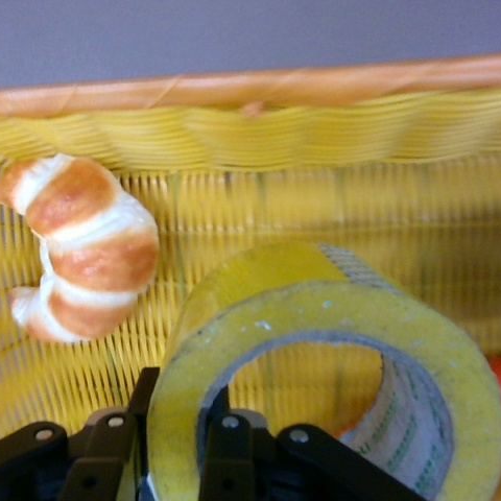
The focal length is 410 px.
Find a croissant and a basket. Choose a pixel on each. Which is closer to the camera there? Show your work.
Croissant: at (96, 234), depth ~ 18.6 cm
Basket: at (403, 164), depth ~ 20.9 cm
Depths: 18.6 < 20.9
Answer: croissant
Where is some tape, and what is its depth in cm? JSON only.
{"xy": [432, 428], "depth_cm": 13.3}
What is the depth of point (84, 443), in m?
0.114
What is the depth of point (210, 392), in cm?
11.8
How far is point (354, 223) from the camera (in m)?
0.220
